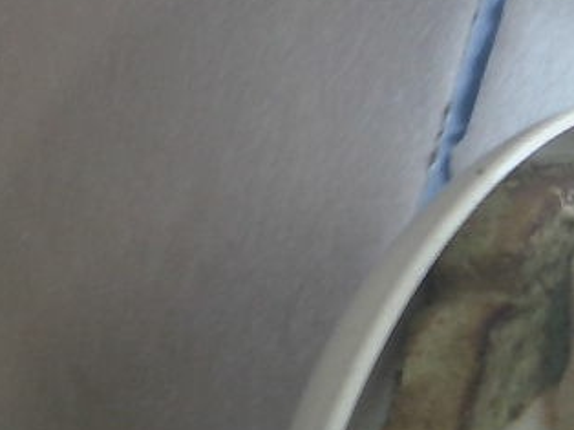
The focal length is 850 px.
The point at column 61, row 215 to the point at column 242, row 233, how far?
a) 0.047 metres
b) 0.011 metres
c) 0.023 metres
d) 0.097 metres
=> a
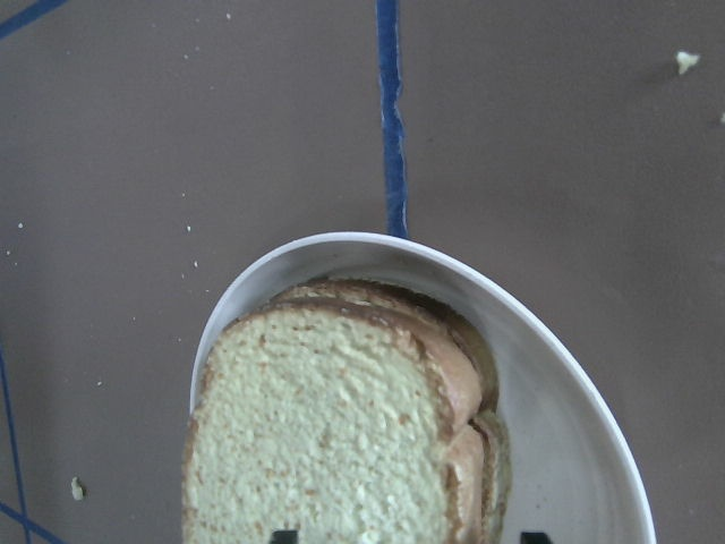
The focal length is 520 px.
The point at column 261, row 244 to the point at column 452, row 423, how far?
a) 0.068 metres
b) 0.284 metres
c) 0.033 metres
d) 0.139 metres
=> d
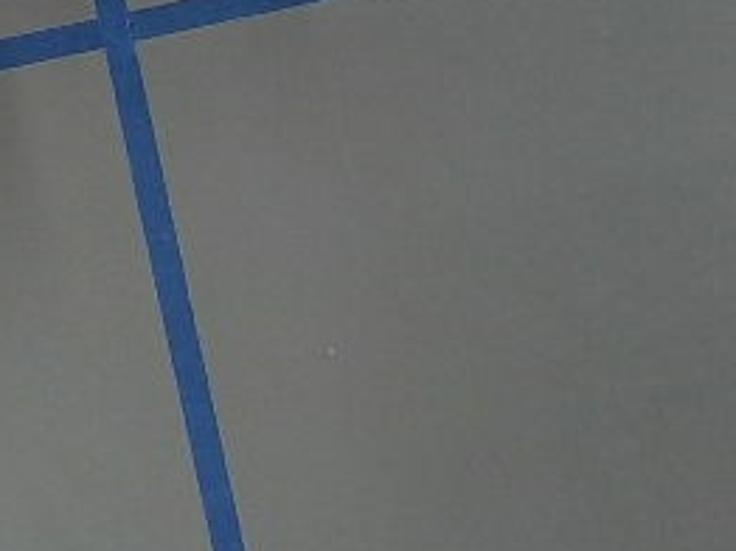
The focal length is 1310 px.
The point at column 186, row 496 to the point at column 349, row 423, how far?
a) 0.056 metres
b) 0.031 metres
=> a
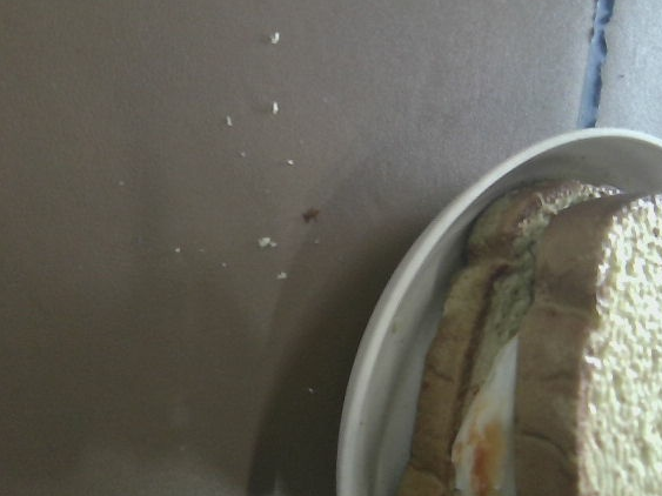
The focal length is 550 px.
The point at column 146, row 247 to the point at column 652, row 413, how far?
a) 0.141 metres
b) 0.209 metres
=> a
